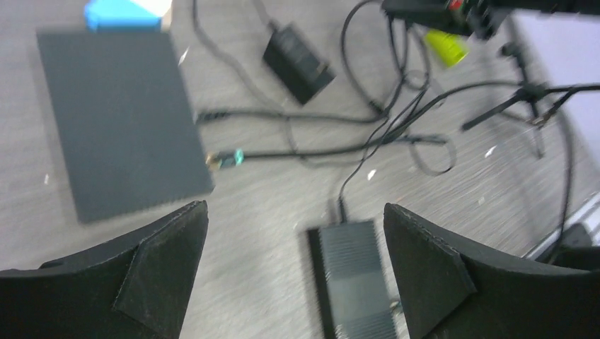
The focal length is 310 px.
I need the width of the power adapter near column 303, row 70. -> roughly 0.045 m
Distance of the power adapter near column 303, row 70 from the lens? -> It's about 0.308 m away.
Tell me how far it is between the power adapter near column 303, row 70 and the black ribbed plastic switch box near column 356, row 318. -> Just about 0.242 m.
